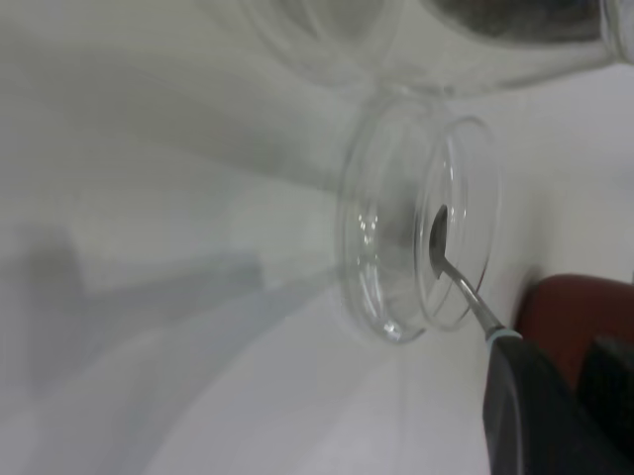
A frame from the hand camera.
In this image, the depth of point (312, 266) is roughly 18.4 cm.
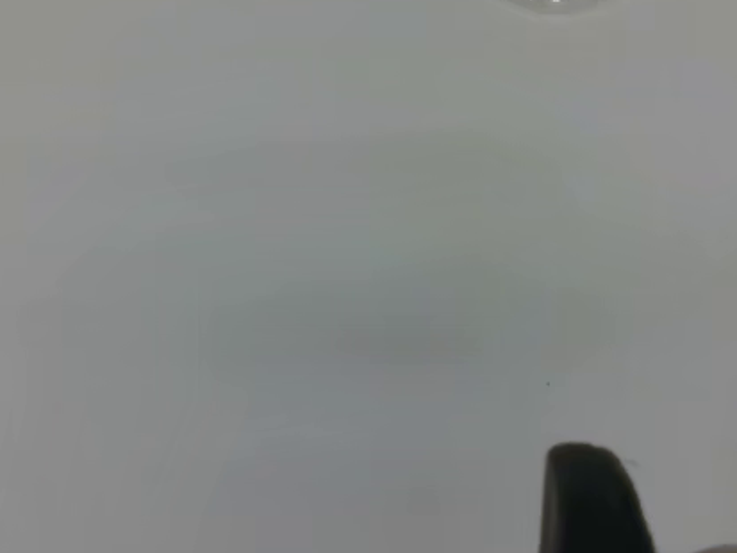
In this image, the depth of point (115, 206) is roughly 51.7 cm.
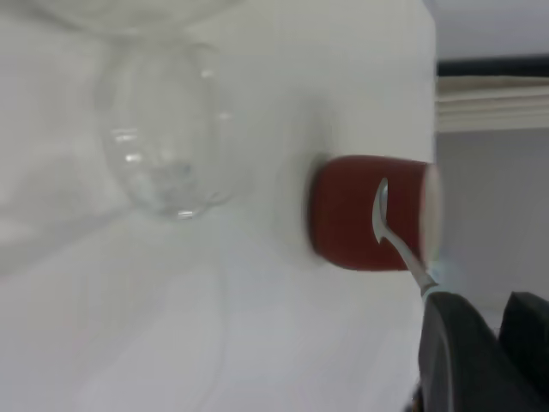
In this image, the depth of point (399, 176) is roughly 36.6 cm.
